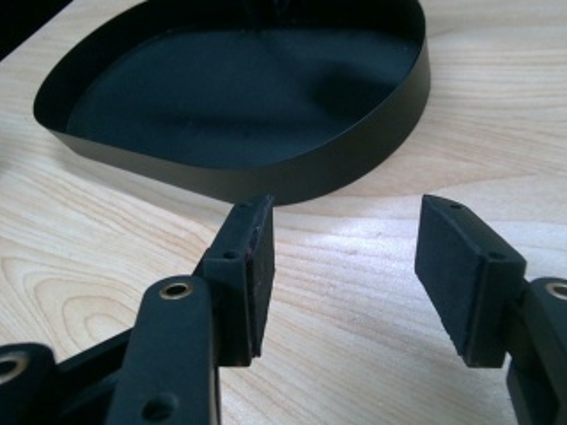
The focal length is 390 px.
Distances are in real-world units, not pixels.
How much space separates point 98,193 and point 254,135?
0.11m

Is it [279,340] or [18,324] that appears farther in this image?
[18,324]

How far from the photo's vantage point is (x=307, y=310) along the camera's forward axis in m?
0.15

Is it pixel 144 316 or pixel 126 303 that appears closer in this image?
pixel 144 316

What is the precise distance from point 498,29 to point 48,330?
281 mm

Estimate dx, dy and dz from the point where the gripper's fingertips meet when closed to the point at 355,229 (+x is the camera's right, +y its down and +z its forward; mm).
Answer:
(13, -1, 51)

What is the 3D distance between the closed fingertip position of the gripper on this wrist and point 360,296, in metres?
0.04

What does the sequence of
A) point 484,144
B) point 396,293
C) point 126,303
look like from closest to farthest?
1. point 396,293
2. point 484,144
3. point 126,303

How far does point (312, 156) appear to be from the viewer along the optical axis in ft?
0.52

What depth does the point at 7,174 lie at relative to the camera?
312 millimetres

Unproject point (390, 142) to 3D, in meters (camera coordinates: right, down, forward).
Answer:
(0.049, -0.032, 0.172)

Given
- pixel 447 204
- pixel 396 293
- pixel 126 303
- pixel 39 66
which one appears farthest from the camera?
pixel 39 66

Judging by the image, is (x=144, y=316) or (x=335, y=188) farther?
(x=335, y=188)

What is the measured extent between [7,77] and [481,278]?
536 millimetres

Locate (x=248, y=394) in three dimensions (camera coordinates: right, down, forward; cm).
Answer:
(-1.2, 6.6, 14.0)

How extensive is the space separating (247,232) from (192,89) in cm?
22.0

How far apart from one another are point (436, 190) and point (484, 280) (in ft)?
0.30

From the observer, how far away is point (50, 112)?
0.31 metres

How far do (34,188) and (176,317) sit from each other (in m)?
0.27

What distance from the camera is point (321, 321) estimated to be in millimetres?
145

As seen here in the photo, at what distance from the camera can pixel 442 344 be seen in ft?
0.41

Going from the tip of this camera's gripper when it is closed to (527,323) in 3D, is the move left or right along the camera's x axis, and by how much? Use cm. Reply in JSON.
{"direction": "right", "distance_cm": 2.6}

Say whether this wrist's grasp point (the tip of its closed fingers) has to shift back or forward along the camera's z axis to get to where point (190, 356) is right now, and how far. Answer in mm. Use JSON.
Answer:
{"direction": "back", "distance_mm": 54}

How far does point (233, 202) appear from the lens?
7.74 inches

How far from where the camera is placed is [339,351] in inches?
5.36

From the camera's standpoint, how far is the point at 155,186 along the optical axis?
0.759 ft

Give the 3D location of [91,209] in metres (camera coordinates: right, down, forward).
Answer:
(-0.116, -0.002, 0.243)
